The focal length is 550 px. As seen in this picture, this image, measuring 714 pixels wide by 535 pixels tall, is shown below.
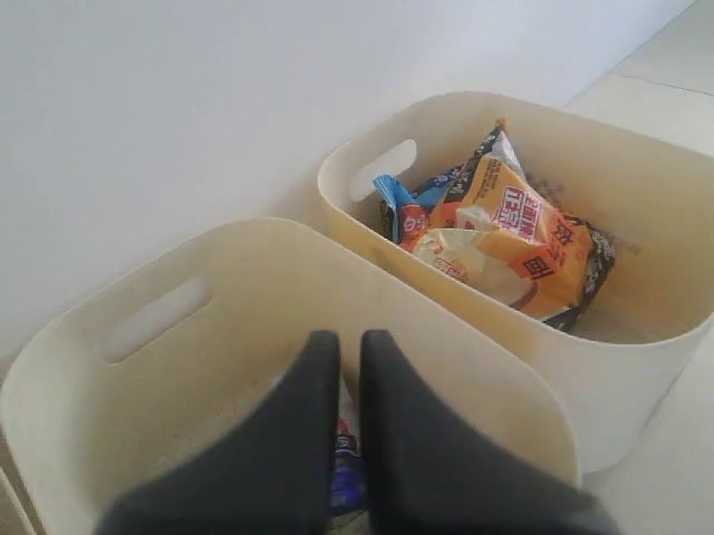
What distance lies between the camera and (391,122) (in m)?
0.410

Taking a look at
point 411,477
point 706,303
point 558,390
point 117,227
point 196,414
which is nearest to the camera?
point 411,477

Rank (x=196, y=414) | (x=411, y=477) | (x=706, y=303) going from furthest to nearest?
(x=196, y=414), (x=706, y=303), (x=411, y=477)

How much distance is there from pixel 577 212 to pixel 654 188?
0.057m

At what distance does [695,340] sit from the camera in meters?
0.253

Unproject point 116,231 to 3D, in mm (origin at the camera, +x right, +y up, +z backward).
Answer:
(-131, 6, -304)

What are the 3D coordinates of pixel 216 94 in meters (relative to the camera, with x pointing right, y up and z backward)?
(-0.077, 0.083, -0.309)

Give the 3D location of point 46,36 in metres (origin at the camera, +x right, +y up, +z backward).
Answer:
(-0.130, 0.087, -0.234)

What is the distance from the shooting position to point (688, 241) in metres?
0.361

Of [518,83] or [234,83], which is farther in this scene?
[518,83]

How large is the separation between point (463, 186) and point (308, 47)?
133mm

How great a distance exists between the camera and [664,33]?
0.812m

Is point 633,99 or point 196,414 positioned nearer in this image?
point 196,414

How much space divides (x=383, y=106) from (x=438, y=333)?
21.0 cm

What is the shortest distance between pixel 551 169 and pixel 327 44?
0.189 m

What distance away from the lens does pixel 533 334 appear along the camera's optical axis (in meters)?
0.258

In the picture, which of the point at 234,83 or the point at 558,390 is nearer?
the point at 558,390

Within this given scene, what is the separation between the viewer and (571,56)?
24.77 inches

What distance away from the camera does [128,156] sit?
11.34 inches

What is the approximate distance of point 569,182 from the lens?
0.405 meters

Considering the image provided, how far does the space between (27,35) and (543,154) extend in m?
0.330

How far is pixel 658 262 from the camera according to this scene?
38.6 centimetres

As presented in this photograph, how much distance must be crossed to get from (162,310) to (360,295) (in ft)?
0.432
